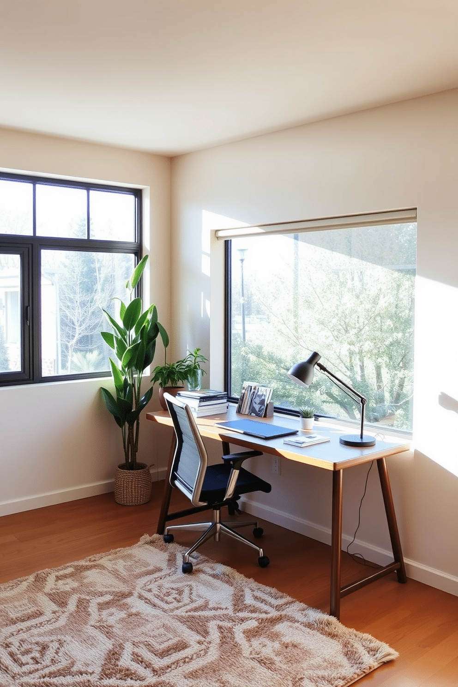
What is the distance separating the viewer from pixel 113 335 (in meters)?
4.49

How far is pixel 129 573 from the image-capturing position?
3.30 m

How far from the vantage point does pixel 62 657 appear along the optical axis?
255cm

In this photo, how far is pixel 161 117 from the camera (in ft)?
12.2

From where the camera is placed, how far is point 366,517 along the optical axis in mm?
3549

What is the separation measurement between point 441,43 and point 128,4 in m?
1.27

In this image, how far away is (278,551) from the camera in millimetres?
3656

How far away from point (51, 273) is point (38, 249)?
20 centimetres

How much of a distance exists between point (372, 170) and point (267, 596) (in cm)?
233

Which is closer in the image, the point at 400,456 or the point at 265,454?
the point at 400,456

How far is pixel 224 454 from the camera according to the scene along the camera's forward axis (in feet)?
14.2

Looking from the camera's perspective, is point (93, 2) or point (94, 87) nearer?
point (93, 2)

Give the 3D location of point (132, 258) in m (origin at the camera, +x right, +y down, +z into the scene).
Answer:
(-0.77, -0.67, 4.89)

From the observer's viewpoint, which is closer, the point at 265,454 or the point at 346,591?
the point at 346,591

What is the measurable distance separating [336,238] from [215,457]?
1.86 metres

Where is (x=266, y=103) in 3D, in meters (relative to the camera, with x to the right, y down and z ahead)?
(0.21, -1.33, 3.41)

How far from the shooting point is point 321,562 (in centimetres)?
349

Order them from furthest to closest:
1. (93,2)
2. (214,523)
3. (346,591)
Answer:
(214,523) → (346,591) → (93,2)

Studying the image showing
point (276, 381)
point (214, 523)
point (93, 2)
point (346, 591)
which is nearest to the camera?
point (93, 2)

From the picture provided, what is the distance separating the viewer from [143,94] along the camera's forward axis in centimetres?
329

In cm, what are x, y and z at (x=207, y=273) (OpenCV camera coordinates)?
(-16, -52, 460)

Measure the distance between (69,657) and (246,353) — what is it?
246cm

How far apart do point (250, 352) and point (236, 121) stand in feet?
5.25
